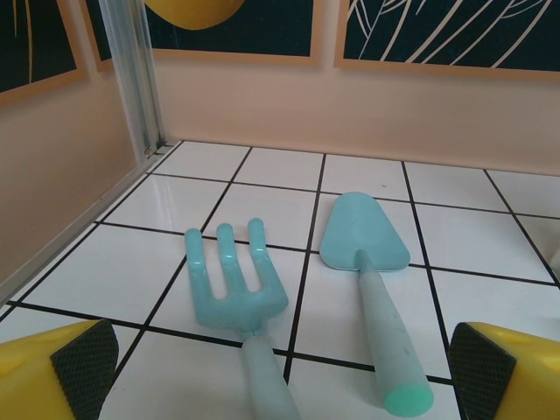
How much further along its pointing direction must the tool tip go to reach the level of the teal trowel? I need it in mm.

180

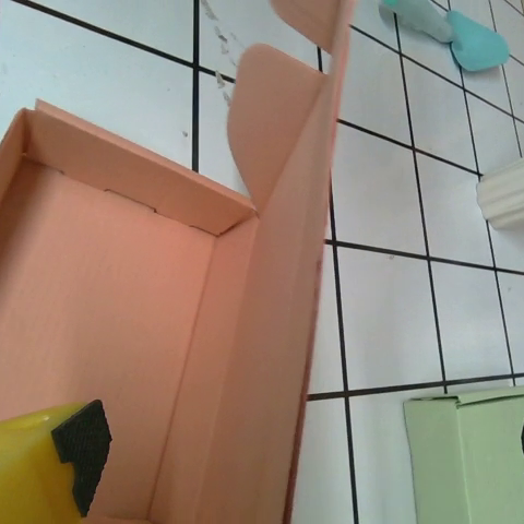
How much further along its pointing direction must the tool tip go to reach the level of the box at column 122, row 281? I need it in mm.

112

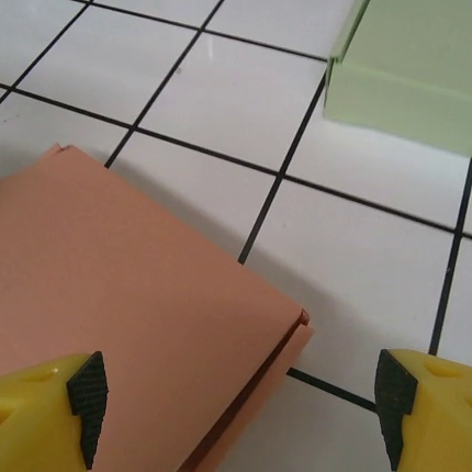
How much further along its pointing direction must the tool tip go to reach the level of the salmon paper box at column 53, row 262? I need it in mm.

84

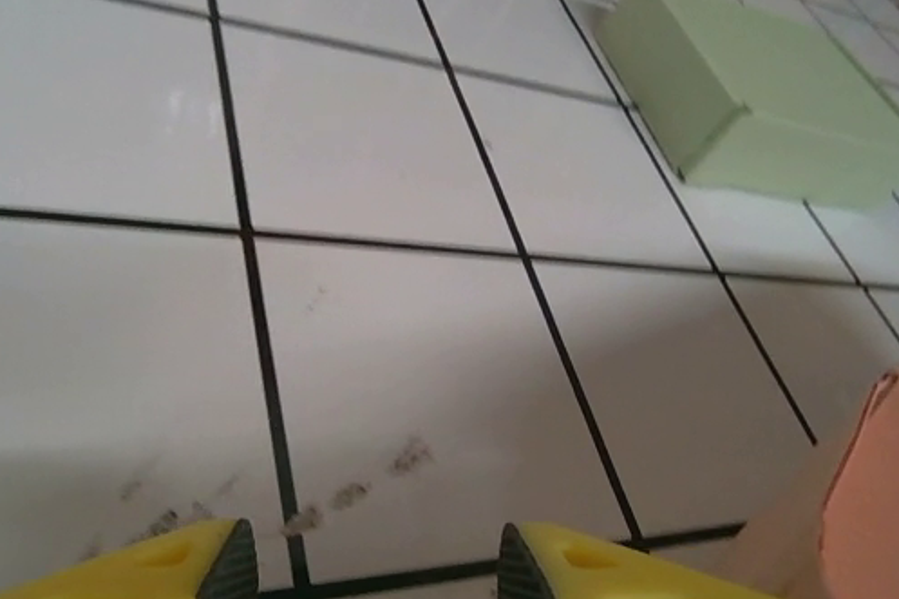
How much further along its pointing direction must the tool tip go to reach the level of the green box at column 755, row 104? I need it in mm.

242

